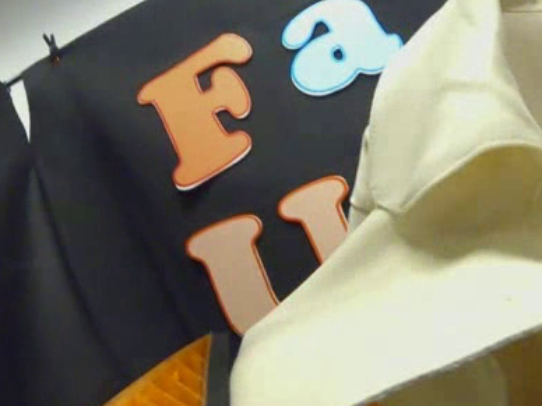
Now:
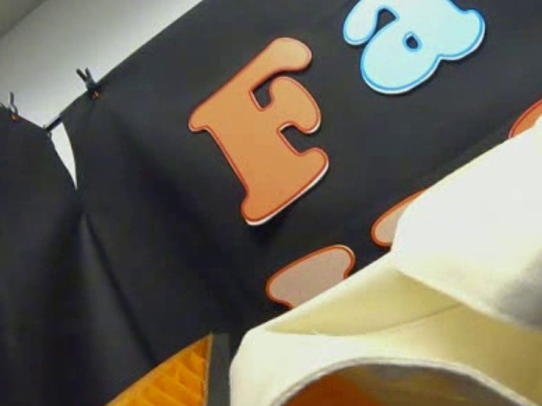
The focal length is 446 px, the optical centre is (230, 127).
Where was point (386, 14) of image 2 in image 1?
[321, 27]
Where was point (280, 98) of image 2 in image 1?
[219, 85]
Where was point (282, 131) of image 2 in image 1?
[217, 114]
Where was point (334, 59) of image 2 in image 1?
[270, 58]
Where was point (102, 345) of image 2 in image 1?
[40, 285]
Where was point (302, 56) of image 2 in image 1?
[243, 52]
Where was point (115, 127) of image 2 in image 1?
[70, 91]
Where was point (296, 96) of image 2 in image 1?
[233, 86]
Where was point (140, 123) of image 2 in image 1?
[93, 90]
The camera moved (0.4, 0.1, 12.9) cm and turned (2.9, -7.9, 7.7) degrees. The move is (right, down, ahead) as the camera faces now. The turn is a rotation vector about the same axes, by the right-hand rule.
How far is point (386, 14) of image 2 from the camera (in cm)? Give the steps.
Same point in image 1: (321, 27)
Lens distortion: too large to triangulate
Depth by eye ≈ 69.3 cm
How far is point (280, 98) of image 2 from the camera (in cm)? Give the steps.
Same point in image 1: (219, 85)
Lens distortion: too large to triangulate
Depth by eye ≈ 76.8 cm
